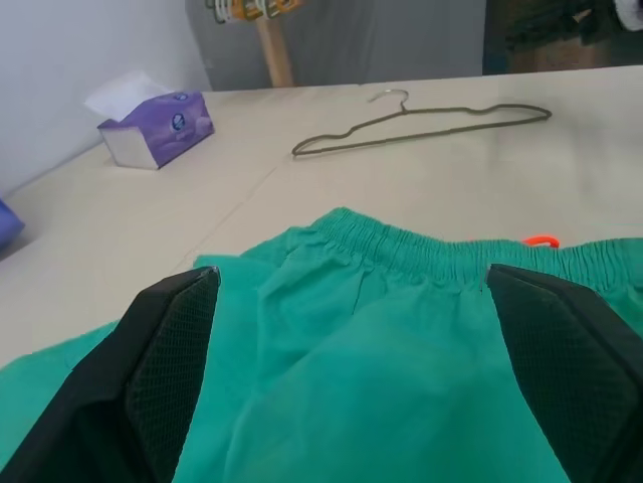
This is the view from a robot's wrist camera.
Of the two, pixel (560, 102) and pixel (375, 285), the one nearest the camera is pixel (375, 285).
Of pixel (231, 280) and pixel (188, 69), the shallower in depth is pixel (231, 280).
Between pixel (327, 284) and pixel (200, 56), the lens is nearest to pixel (327, 284).
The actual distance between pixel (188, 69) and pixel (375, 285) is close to 0.747 metres.
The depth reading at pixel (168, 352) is 0.071 metres.
